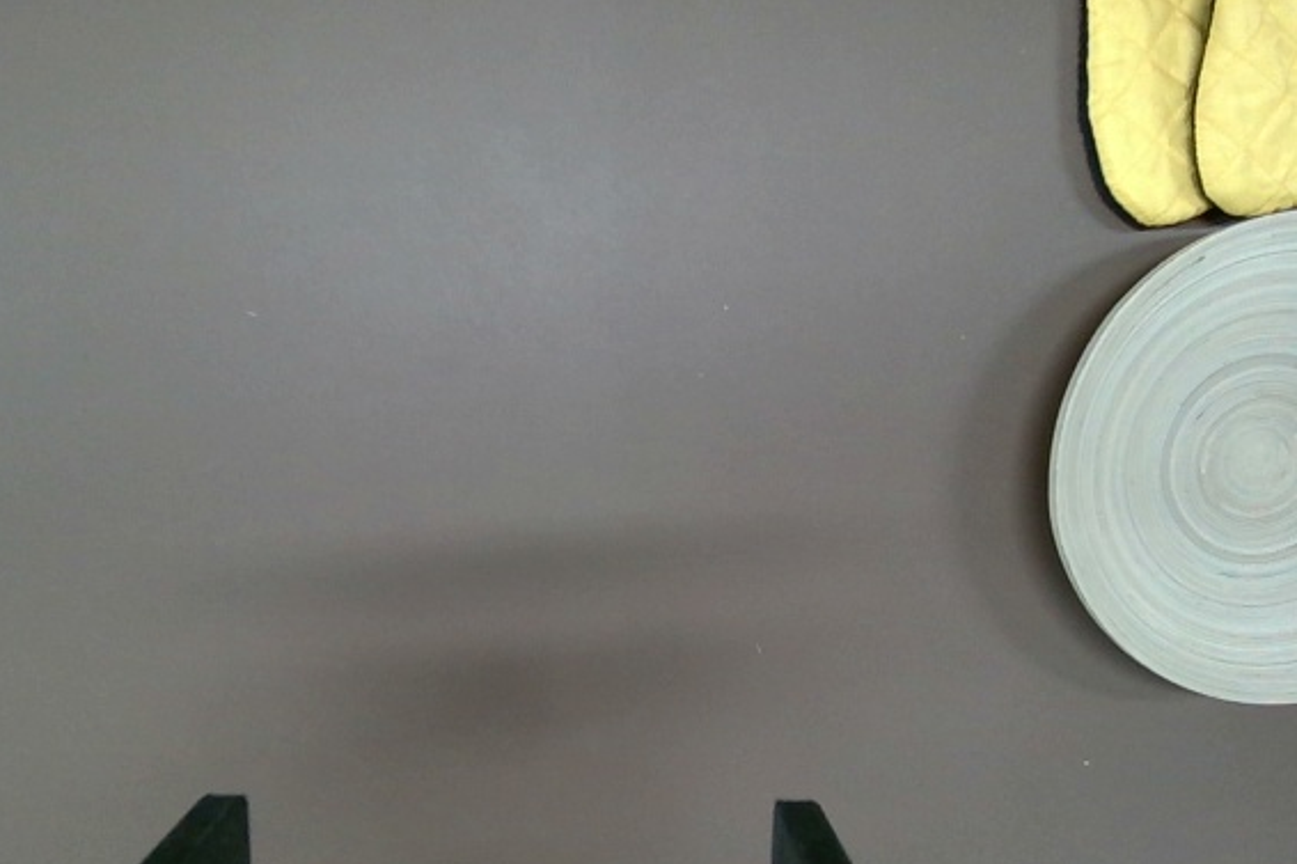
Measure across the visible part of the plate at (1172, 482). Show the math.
Physical size ≈ 26.1 cm
Edges: (1173, 255), (1173, 681)
Apparent size = 681 - 255 = 426 px
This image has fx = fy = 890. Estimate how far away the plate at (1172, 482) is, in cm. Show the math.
Distance from the camera = focal length * physical size / apparent size = 890 * 26.1 / 426 = 54.5 cm
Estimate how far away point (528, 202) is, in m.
0.518
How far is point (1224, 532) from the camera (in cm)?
54.8
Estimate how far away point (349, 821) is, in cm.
56.6
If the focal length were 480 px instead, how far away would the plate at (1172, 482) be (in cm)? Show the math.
Distance from the camera = focal length * physical size / apparent size = 480 * 26.1 / 426 = 29.4 cm
